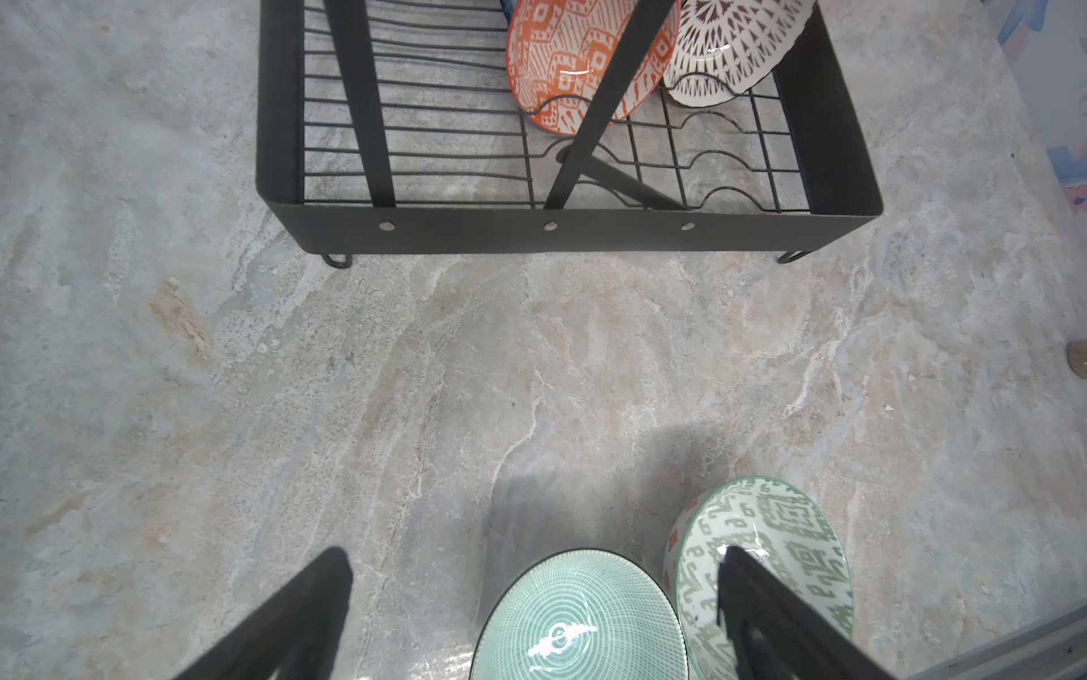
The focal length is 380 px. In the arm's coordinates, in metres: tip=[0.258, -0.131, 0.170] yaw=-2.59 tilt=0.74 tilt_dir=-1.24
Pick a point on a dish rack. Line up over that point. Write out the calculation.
Dish rack: pixel (405, 159)
Spot straight below the gripper: (481, 498)
Gap right in the image ≈ -0.063 m
Gap up in the image ≈ 0.226 m
Image right, in the arm's axes = (cos(yaw), sin(yaw)) = (cos(-2.59), sin(-2.59)) = (-0.852, -0.524)
Image up, in the arm's axes = (-sin(yaw), cos(yaw)) = (0.524, -0.852)
Move = gap right × image right + gap up × image up = -0.063 × (-0.852, -0.524) + 0.226 × (0.524, -0.852) = (0.172, -0.160) m
Goal = tip + move = (0.258, -0.131) + (0.172, -0.160) = (0.430, -0.291) m
Length of the move = √(0.172² + (-0.160)²) = 0.235 m
Lined up to begin with (within 0.02 m)? 0.235 ≥ 0.02, so no
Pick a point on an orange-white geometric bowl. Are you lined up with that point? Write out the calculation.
Orange-white geometric bowl: pixel (564, 34)
Spot straight below the gripper: (481, 498)
Gap right in the image ≈ 0.049 m
Gap up in the image ≈ 0.311 m
Image right, in the arm's axes = (cos(yaw), sin(yaw)) = (cos(-2.59), sin(-2.59)) = (-0.852, -0.524)
Image up, in the arm's axes = (-sin(yaw), cos(yaw)) = (0.524, -0.852)
Move = gap right × image right + gap up × image up = 0.049 × (-0.852, -0.524) + 0.311 × (0.524, -0.852) = (0.121, -0.291) m
Goal = tip + move = (0.258, -0.131) + (0.121, -0.291) = (0.379, -0.422) m
Length of the move = √(0.121² + (-0.291)²) = 0.315 m
Lined up (within 0.02 m)? 0.315 ≥ 0.02, so no
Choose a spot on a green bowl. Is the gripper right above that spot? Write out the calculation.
Green bowl: pixel (583, 619)
Spot straight below the gripper: (481, 498)
Gap right in the image ≈ 0.059 m
Gap up in the image ≈ -0.062 m
Image right, in the arm's axes = (cos(yaw), sin(yaw)) = (cos(-2.59), sin(-2.59)) = (-0.852, -0.524)
Image up, in the arm's axes = (-sin(yaw), cos(yaw)) = (0.524, -0.852)
Move = gap right × image right + gap up × image up = 0.059 × (-0.852, -0.524) + (-0.062) × (0.524, -0.852) = (-0.083, 0.022) m
Goal = tip + move = (0.258, -0.131) + (-0.083, 0.022) = (0.175, -0.109) m
Length of the move = √((-0.083)² + 0.022²) = 0.086 m
Lined up (within 0.02 m)? 0.086 ≥ 0.02, so no
